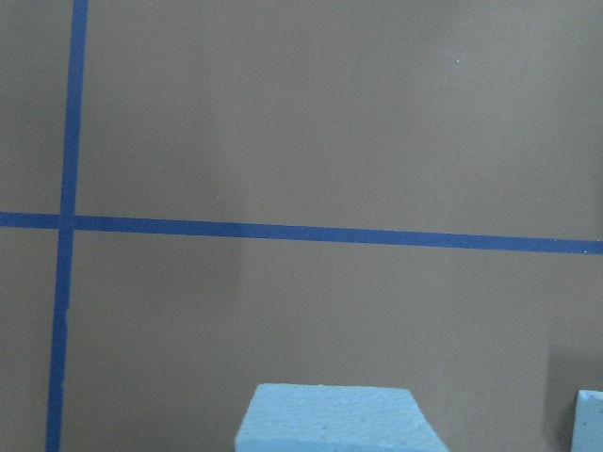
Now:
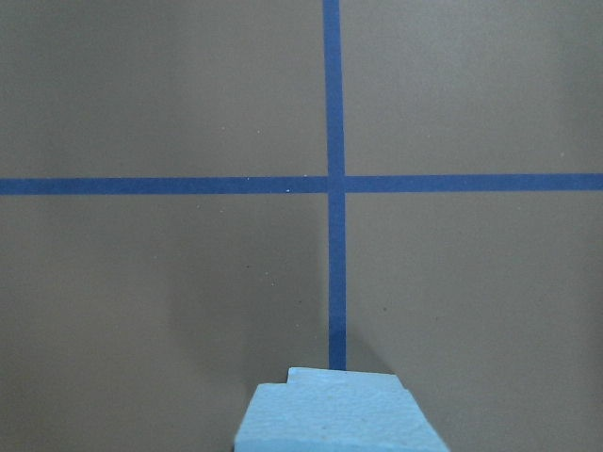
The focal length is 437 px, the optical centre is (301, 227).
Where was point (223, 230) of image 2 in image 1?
[536, 278]
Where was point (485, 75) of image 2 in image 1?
out of view
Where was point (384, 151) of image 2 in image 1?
out of view
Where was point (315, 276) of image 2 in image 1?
out of view
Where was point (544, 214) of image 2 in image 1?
out of view
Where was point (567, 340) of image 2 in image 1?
out of view
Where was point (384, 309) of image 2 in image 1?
out of view
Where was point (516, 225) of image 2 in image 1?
out of view
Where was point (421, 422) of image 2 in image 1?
moved
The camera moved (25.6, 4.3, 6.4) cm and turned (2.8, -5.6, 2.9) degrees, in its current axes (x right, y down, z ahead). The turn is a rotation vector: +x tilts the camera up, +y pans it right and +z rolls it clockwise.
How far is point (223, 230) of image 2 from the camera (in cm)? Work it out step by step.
Match in image 1: (536, 278)
Lens distortion: small
Corrected for the turn = (536, 278) rotated by (-2.8, 5.6, -2.9) degrees = (599, 290)
Disparity in x = 599 - 223 = 376 px
Pixels from centre = 599 - 301 = 298 px
Depth = (focal length * move right - pixels from centre * move ahead) / disparity = (437 * 25.6 - 298 * 6.4) / 376 = (11187.2 - 1907.2) / 376 = 9280 / 376 = 24.7 cm
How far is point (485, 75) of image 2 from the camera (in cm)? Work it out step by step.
Match in image 1: out of view, so can't triangulate
Depth by eye ≈ 24.9 cm
